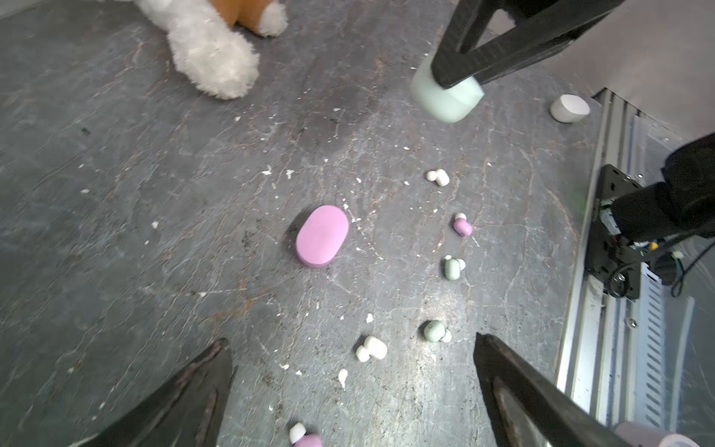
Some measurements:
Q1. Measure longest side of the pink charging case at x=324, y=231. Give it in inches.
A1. 2.4 in.

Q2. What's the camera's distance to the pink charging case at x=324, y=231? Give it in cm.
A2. 24.1 cm.

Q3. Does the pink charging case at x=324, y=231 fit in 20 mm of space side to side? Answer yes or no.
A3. No.

